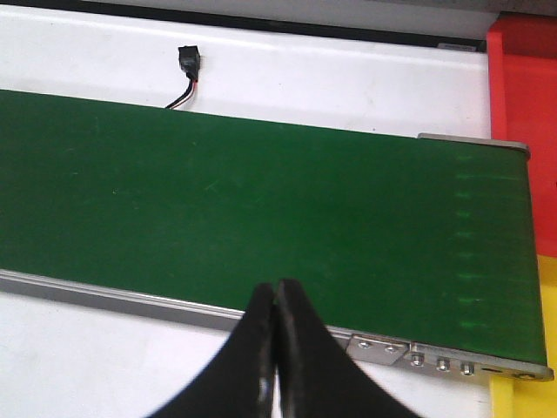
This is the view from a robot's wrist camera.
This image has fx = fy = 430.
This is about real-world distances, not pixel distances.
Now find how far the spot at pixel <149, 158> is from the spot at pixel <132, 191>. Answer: 1.2 in
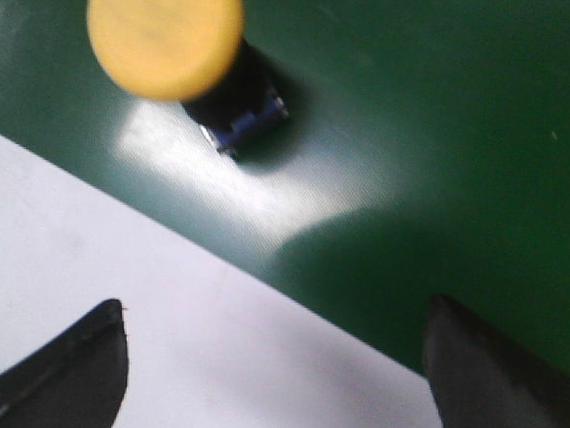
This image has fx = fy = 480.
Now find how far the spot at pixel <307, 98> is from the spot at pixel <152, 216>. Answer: 3.0 in
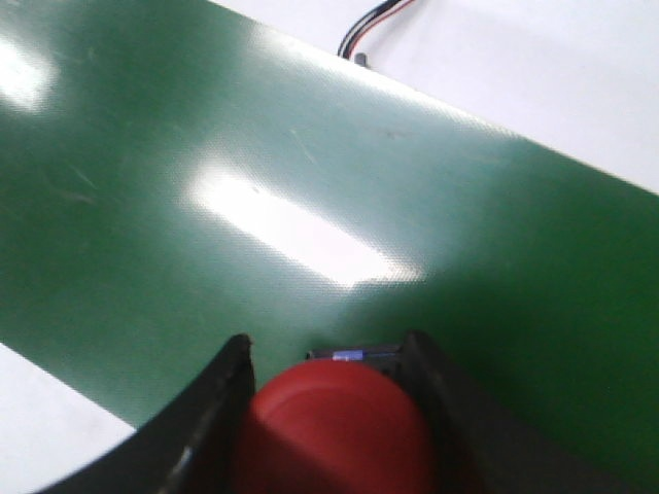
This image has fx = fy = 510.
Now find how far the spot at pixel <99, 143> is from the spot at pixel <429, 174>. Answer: 4.8 in
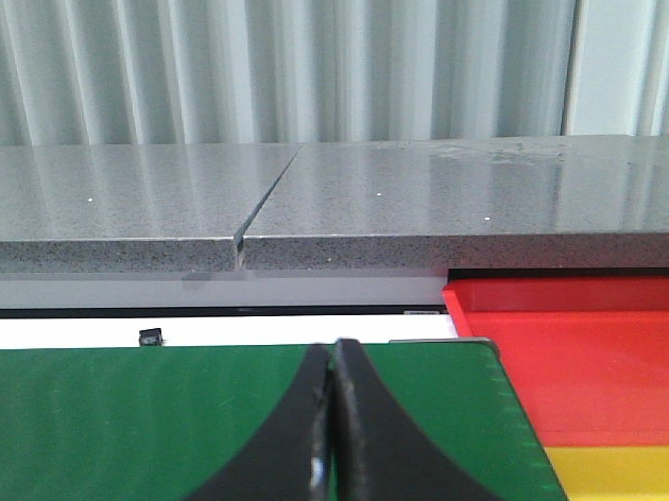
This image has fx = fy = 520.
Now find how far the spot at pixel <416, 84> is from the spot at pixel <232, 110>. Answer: 15.3 in
